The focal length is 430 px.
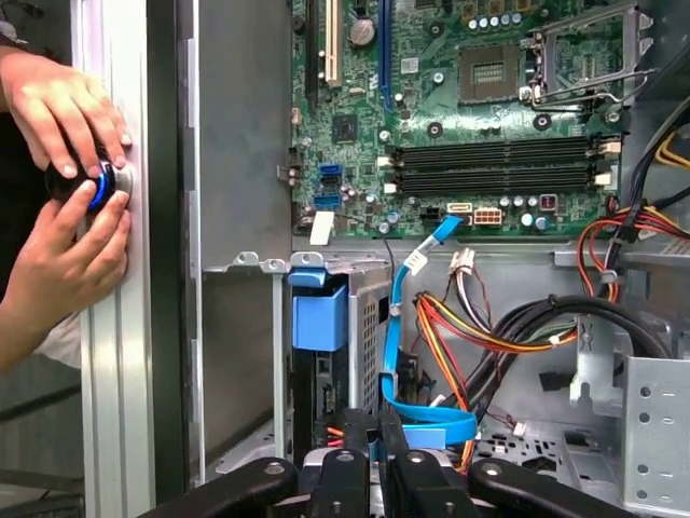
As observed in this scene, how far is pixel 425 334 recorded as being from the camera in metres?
0.278

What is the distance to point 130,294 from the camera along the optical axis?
447 millimetres

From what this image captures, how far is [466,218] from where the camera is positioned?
309mm

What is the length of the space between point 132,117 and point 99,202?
0.095 metres

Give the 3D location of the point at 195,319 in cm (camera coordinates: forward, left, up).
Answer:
(21.9, 7.7, -2.8)

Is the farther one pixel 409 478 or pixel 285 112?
pixel 285 112

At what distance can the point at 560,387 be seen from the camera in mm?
311

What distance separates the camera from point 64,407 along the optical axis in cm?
135.2

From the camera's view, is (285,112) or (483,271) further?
(285,112)

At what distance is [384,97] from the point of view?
33.1 centimetres

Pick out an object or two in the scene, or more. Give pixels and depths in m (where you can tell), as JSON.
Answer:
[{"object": "blue flat cable", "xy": [394, 331]}, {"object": "disk", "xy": [325, 394], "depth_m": 0.213}]

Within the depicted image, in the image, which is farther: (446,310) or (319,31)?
(319,31)

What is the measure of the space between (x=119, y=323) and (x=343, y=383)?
338 millimetres

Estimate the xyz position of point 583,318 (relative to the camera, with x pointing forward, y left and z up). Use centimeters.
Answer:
(25.7, -14.5, -3.3)

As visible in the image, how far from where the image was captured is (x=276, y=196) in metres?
0.345

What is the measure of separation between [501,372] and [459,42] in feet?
0.812

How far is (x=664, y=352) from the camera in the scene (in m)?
0.195

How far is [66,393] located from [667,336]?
1.538 metres
